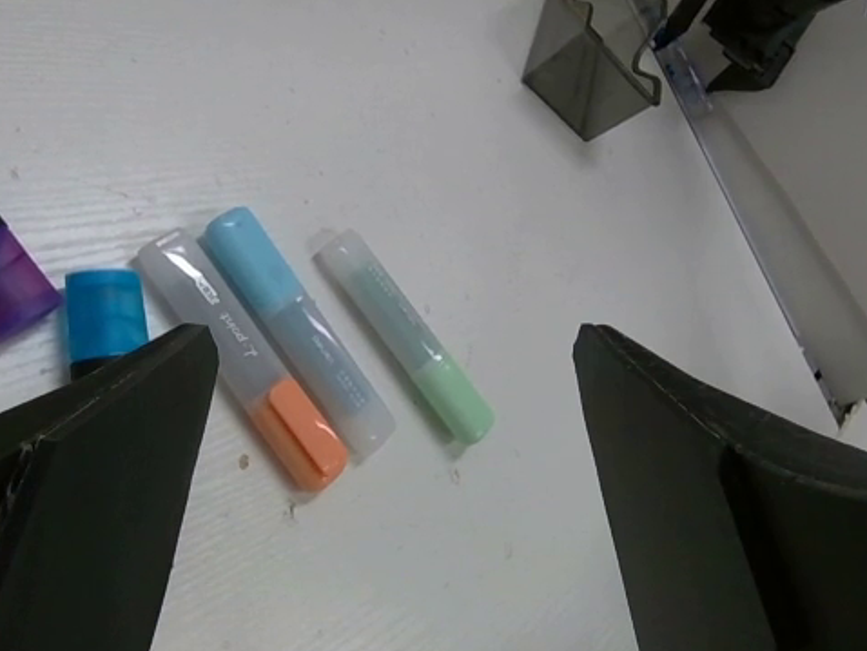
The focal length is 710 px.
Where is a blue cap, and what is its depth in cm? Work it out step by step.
Location: (240, 245)
Opposite edges: (219, 216), (282, 307)
Apparent size = sqrt((282 - 219)^2 + (307 - 216)^2) = 111 px
Physical size: about 4.5 cm
Depth = focal length * physical size / apparent size = 710 * 4.5 / 111 = 28.8 cm
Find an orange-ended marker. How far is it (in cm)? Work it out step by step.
Location: (303, 441)
Opposite edges: (157, 241), (333, 481)
Apparent size = sqrt((333 - 157)^2 + (481 - 241)^2) = 298 px
Physical size: about 11.6 cm
Depth = focal length * physical size / apparent size = 710 * 11.6 / 298 = 27.6 cm
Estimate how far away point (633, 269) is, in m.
0.52
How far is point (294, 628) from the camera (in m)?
0.26
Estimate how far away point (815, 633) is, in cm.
6.4
